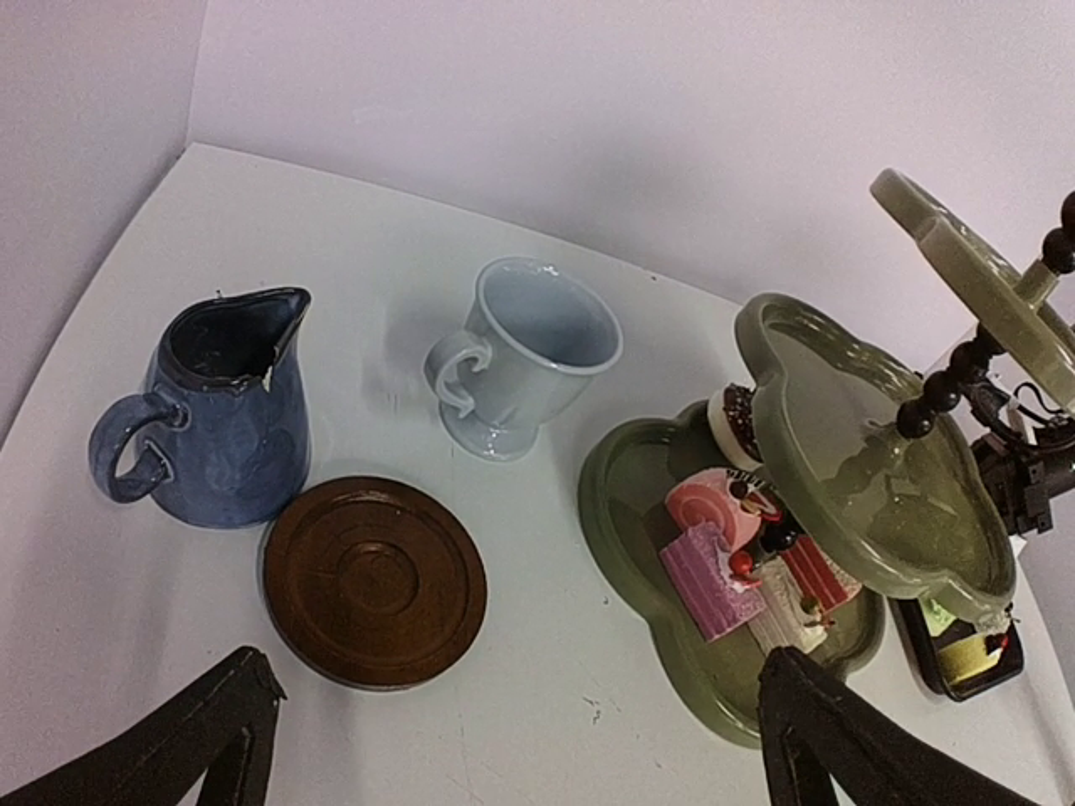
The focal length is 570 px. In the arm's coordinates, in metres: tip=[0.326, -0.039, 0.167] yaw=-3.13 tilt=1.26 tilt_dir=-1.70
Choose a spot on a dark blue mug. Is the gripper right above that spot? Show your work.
Dark blue mug: pixel (219, 423)
Where the gripper would land: (360, 770)
Offset right in the picture ≈ -0.091 m
Offset up in the picture ≈ 0.110 m
Picture right, in the arm's axes = (cos(yaw), sin(yaw)) = (cos(-3.13), sin(-3.13)) = (-1.000, -0.012)
Picture up, in the arm's axes = (-sin(yaw), cos(yaw)) = (0.012, -1.000)
Move = offset right × picture right + offset up × picture up = -0.091 × (-1.000, -0.012) + 0.110 × (0.012, -1.000) = (0.092, -0.109) m
Goal = tip + move = (0.326, -0.039) + (0.092, -0.109) = (0.418, -0.148) m
Distance to move = √(0.092² + (-0.109)²) = 0.143 m
Lined up (within 0.02 m)? 0.143 ≥ 0.02, so no
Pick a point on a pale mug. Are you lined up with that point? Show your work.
Pale mug: pixel (491, 356)
Where the gripper would land: (360, 770)
Offset right in the picture ≈ 0.019 m
Offset up in the picture ≈ 0.186 m
Picture right, in the arm's axes = (cos(yaw), sin(yaw)) = (cos(-3.13), sin(-3.13)) = (-1.000, -0.012)
Picture up, in the arm's axes = (-sin(yaw), cos(yaw)) = (0.012, -1.000)
Move = offset right × picture right + offset up × picture up = 0.019 × (-1.000, -0.012) + 0.186 × (0.012, -1.000) = (-0.017, -0.186) m
Goal = tip + move = (0.326, -0.039) + (-0.017, -0.186) = (0.309, -0.225) m
Distance to move = √((-0.017)² + (-0.186)²) = 0.187 m
Lined up (within 0.02 m)? 0.187 ≥ 0.02, so no
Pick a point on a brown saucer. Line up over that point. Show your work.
Brown saucer: pixel (372, 570)
Where the gripper would land: (360, 770)
Offset right in the picture ≈ -0.009 m (measured parallel to the ground, though from here the point appears right of the landing spot)
Offset up in the picture ≈ 0.096 m
Picture right, in the arm's axes = (cos(yaw), sin(yaw)) = (cos(-3.13), sin(-3.13)) = (-1.000, -0.012)
Picture up, in the arm's axes = (-sin(yaw), cos(yaw)) = (0.012, -1.000)
Move = offset right × picture right + offset up × picture up = -0.009 × (-1.000, -0.012) + 0.096 × (0.012, -1.000) = (0.010, -0.096) m
Goal = tip + move = (0.326, -0.039) + (0.010, -0.096) = (0.336, -0.135) m
Distance to move = √(0.010² + (-0.096)²) = 0.097 m
Lined up before moving (within 0.02 m)? 0.097 ≥ 0.02, so no
